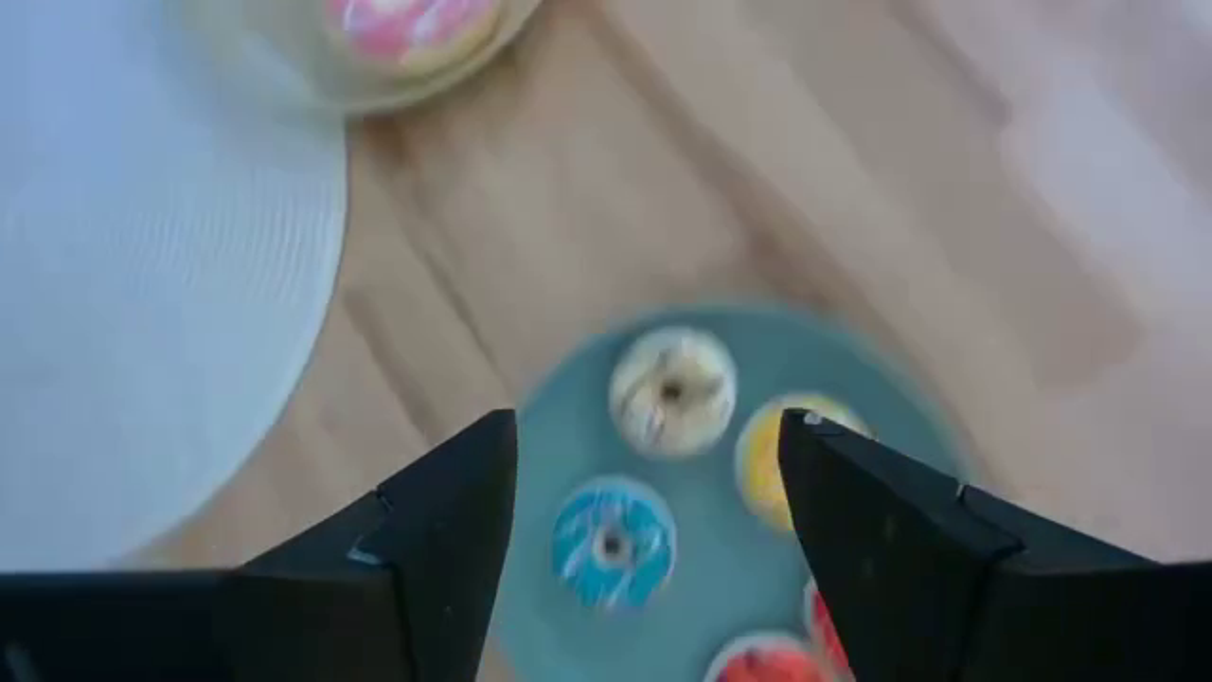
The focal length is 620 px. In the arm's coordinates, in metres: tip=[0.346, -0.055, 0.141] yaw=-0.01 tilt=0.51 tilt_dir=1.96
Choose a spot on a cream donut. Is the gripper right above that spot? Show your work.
Cream donut: pixel (675, 387)
Going straight down, the gripper lands at: (701, 419)
Offset right in the picture: about -0.010 m
Offset up in the picture: about 0.012 m
Picture right, in the arm's axes = (cos(yaw), sin(yaw)) = (cos(-0.01), sin(-0.01)) = (1.000, -0.010)
Picture up, in the arm's axes = (-sin(yaw), cos(yaw)) = (0.010, 1.000)
Move = offset right * picture right + offset up * picture up = -0.010 * (1.000, -0.010) + 0.012 * (0.010, 1.000) = (-0.010, 0.012) m
New position = tip + move = (0.346, -0.055) + (-0.010, 0.012) = (0.336, -0.043) m
Length of the move = sqrt((-0.010)^2 + 0.012^2) = 0.016 m
Lined up (within 0.02 m)? 0.016 < 0.02, so yes
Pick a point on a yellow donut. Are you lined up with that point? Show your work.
Yellow donut: pixel (762, 463)
Going straight down, the gripper lands at: (701, 419)
Offset right in the picture: about 0.022 m
Offset up in the picture: about -0.016 m
Picture right, in the arm's axes = (cos(yaw), sin(yaw)) = (cos(-0.01), sin(-0.01)) = (1.000, -0.010)
Picture up, in the arm's axes = (-sin(yaw), cos(yaw)) = (0.010, 1.000)
Move = offset right * picture right + offset up * picture up = 0.022 * (1.000, -0.010) + (-0.016) * (0.010, 1.000) = (0.022, -0.016) m
New position = tip + move = (0.346, -0.055) + (0.022, -0.016) = (0.368, -0.071) m
Length of the move = sqrt(0.022^2 + (-0.016)^2) = 0.027 m
Lined up (within 0.02 m)? 0.027 >= 0.02, so no
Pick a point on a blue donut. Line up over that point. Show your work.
Blue donut: pixel (614, 540)
Going straight down, the gripper lands at: (701, 419)
Offset right in the picture: about -0.035 m
Offset up in the picture: about -0.046 m
Picture right, in the arm's axes = (cos(yaw), sin(yaw)) = (cos(-0.01), sin(-0.01)) = (1.000, -0.010)
Picture up, in the arm's axes = (-sin(yaw), cos(yaw)) = (0.010, 1.000)
Move = offset right * picture right + offset up * picture up = -0.035 * (1.000, -0.010) + (-0.046) * (0.010, 1.000) = (-0.035, -0.046) m
New position = tip + move = (0.346, -0.055) + (-0.035, -0.046) = (0.311, -0.101) m
Length of the move = sqrt((-0.035)^2 + (-0.046)^2) = 0.058 m
Lined up before moving (within 0.02 m)? 0.058 >= 0.02, so no
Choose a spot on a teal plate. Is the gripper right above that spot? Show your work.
Teal plate: pixel (909, 436)
Going straight down, the gripper lands at: (701, 419)
Offset right in the picture: about 0.076 m
Offset up in the picture: about -0.006 m
Picture right, in the arm's axes = (cos(yaw), sin(yaw)) = (cos(-0.01), sin(-0.01)) = (1.000, -0.010)
Picture up, in the arm's axes = (-sin(yaw), cos(yaw)) = (0.010, 1.000)
Move = offset right * picture right + offset up * picture up = 0.076 * (1.000, -0.010) + (-0.006) * (0.010, 1.000) = (0.076, -0.007) m
New position = tip + move = (0.346, -0.055) + (0.076, -0.007) = (0.422, -0.062) m
Length of the move = sqrt(0.076^2 + (-0.007)^2) = 0.076 m
Lined up (within 0.02 m)? 0.076 >= 0.02, so no
